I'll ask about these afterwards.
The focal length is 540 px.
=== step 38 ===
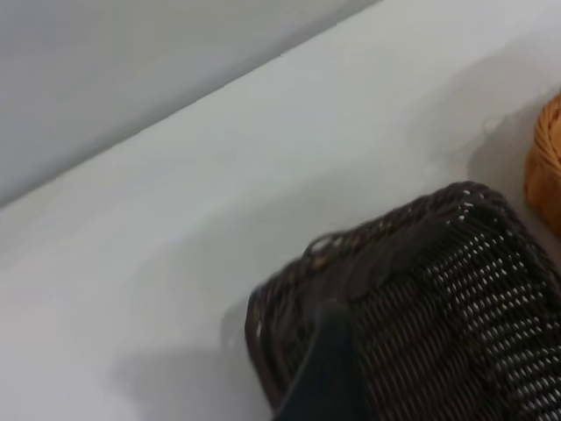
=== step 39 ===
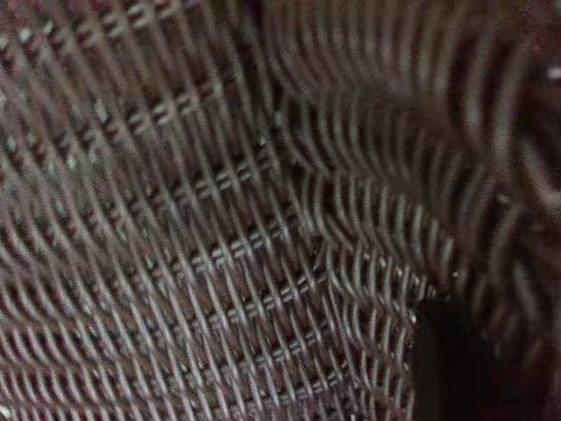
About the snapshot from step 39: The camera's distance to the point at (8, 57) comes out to 14.7 centimeters.
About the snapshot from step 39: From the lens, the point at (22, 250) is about 17.6 centimeters away.
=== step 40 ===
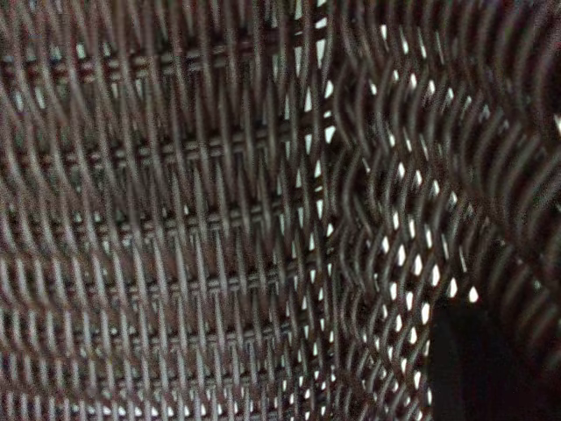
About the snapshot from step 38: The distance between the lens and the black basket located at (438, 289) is 41.7 centimeters.
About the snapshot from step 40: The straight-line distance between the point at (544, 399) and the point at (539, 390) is 0.3 centimeters.
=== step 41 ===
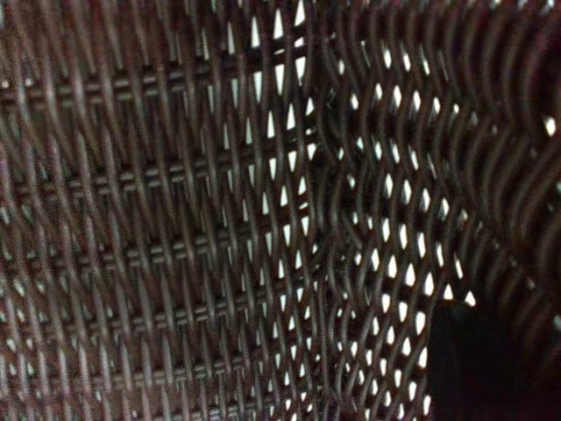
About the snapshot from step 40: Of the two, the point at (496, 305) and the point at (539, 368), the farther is the point at (496, 305).
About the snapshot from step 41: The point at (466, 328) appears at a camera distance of 11.0 centimeters.
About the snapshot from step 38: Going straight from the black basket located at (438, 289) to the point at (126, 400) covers 24.5 centimeters.
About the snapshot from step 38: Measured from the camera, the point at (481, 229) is 41.0 centimeters away.
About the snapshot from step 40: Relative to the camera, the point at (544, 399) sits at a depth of 9.0 centimeters.
